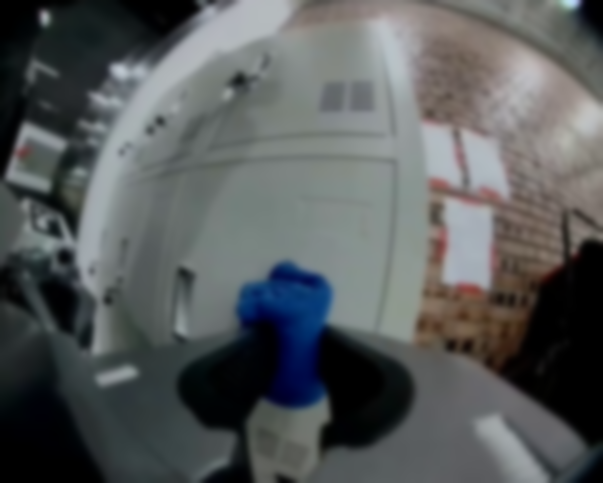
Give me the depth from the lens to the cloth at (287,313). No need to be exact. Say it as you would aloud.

eighty-five millimetres

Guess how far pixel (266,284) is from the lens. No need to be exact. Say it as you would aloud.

one hundred eleven millimetres

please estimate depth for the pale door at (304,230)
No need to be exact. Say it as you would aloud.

one hundred forty-five millimetres

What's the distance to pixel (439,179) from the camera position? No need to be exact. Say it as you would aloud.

four hundred sixty-eight millimetres

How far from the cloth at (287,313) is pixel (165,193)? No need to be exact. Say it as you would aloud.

three hundred two millimetres

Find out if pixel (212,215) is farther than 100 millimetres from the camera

yes

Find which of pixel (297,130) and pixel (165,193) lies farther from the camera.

pixel (165,193)

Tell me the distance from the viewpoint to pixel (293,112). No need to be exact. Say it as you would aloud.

one hundred seventy-five millimetres

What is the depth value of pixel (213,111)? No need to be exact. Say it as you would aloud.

two hundred thirty-six millimetres

